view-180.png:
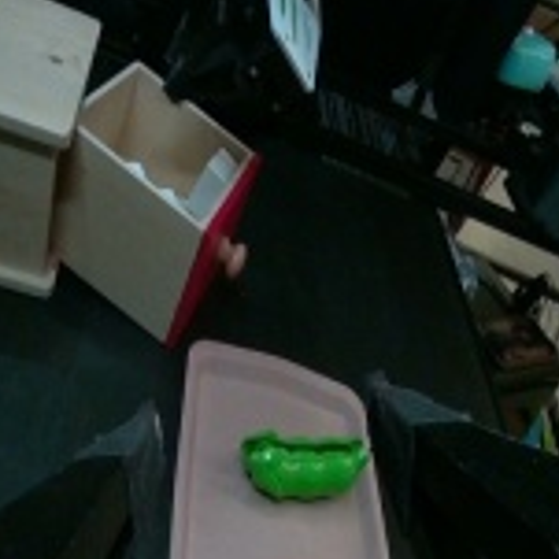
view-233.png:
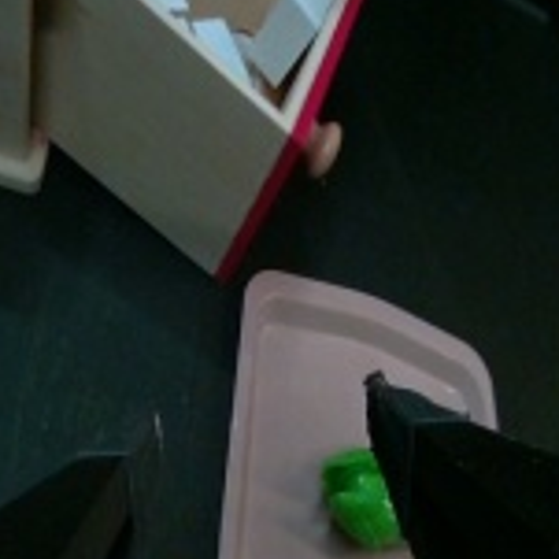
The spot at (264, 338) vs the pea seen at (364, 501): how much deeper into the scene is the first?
About 52 mm.

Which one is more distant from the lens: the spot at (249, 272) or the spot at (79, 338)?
Farther: the spot at (249, 272)

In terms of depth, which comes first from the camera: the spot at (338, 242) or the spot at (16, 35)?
The spot at (16, 35).

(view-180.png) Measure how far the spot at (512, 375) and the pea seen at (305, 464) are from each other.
~637 mm

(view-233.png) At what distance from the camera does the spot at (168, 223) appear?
It's roughly 295 mm from the lens.

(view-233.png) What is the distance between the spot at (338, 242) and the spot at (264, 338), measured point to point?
Roughly 77 mm.

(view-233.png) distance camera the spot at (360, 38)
Maybe 443 mm.

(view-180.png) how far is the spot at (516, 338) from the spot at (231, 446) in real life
It's about 710 mm.

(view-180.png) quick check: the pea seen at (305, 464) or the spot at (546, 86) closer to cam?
Closer: the pea seen at (305, 464)

